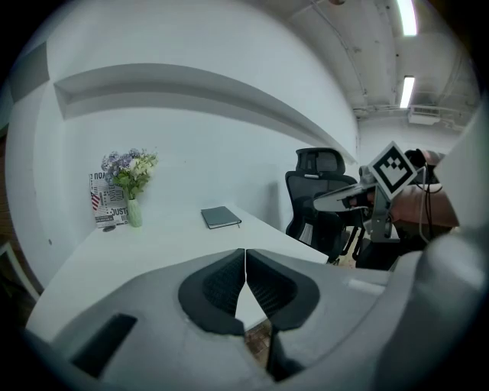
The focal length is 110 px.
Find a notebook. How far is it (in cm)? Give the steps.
Pixel: (220, 218)
Edges: (204, 219), (234, 215)
Size in the image = √((234 − 204)² + (219 − 215)²) = 30 px
Actual size ≈ 15.0 cm
Depth = focal length × actual size ÷ size in the image = 110 × 15.0 ÷ 30 = 55.0 cm
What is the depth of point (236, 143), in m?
0.701
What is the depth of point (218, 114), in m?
0.604
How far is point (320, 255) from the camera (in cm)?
29.2
